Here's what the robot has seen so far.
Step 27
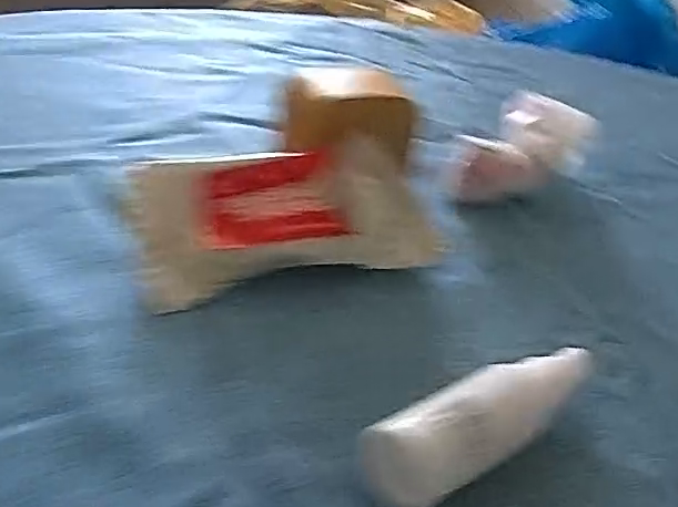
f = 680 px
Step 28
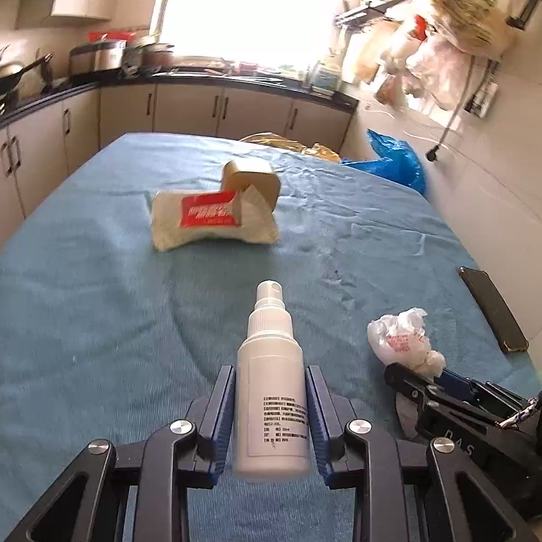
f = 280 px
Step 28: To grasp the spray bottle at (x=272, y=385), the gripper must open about 2.7 centimeters.
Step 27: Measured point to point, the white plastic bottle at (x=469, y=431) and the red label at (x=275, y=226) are 11.9 centimeters apart.
